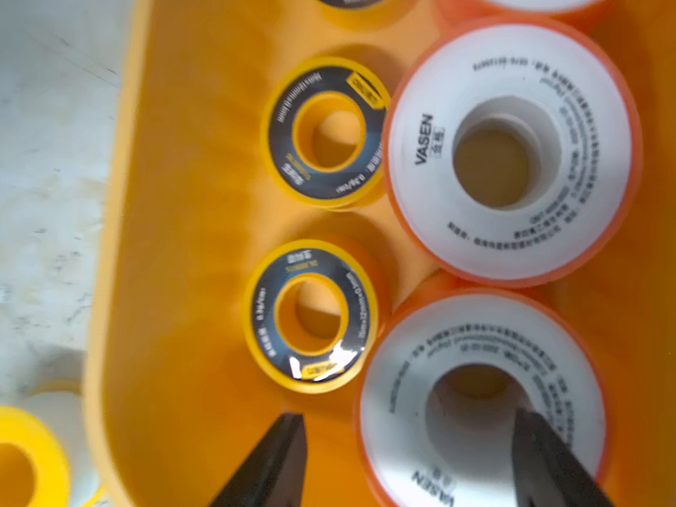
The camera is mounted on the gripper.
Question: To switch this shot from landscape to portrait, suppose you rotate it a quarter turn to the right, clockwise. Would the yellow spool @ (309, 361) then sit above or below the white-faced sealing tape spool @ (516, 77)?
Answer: Above.

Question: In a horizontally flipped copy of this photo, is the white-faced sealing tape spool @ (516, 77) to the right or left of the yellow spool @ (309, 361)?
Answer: Left.

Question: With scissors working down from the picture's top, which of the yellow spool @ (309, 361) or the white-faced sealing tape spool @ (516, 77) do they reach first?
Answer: The white-faced sealing tape spool.

